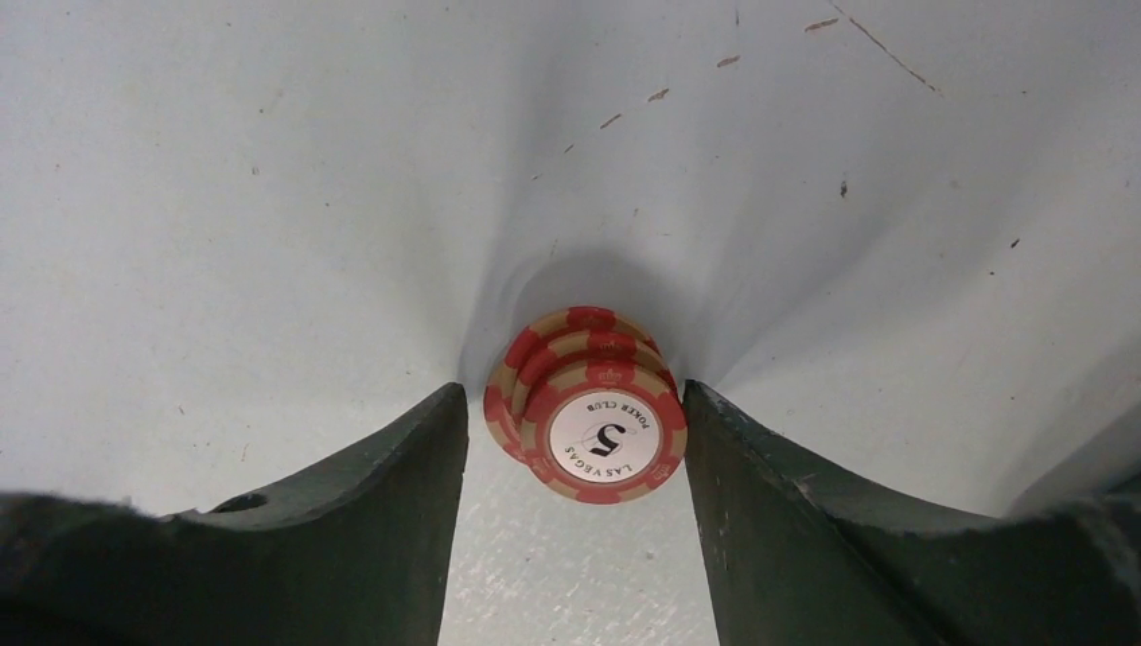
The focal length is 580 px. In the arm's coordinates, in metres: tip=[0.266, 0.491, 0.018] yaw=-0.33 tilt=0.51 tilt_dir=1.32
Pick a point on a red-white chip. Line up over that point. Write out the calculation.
Red-white chip: at (604, 431)
Spot straight below the gripper: (573, 391)
Offset right in the image ≈ 0.009 m
Offset up in the image ≈ 0.003 m
Image right, in the arm's axes = (cos(yaw), sin(yaw)) = (cos(-0.33), sin(-0.33)) = (0.946, -0.324)
Image up, in the arm's axes = (-sin(yaw), cos(yaw)) = (0.324, 0.946)
Move = offset right × image right + offset up × image up = 0.009 × (0.946, -0.324) + 0.003 × (0.324, 0.946) = (0.009, 0.000) m
Goal = tip + move = (0.266, 0.491) + (0.009, 0.000) = (0.275, 0.491) m
Distance to move = √(0.009² + 0.000²) = 0.009 m
Lined up before moving (within 0.02 m)? 0.009 < 0.02, so yes
